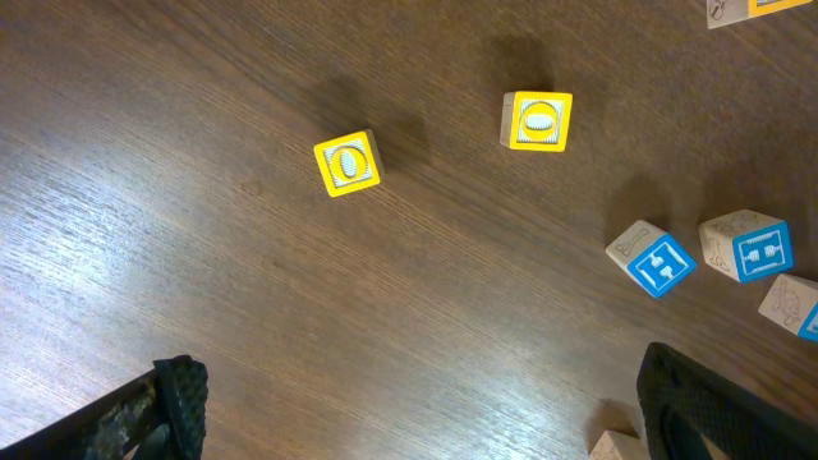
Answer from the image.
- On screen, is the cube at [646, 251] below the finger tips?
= no
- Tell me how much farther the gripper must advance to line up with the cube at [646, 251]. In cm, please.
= 13.9
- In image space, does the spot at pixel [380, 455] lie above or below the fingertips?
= below
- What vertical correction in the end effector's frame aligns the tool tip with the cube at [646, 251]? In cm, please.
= 4.3 down
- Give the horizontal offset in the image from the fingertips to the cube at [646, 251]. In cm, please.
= 13.7 to the right
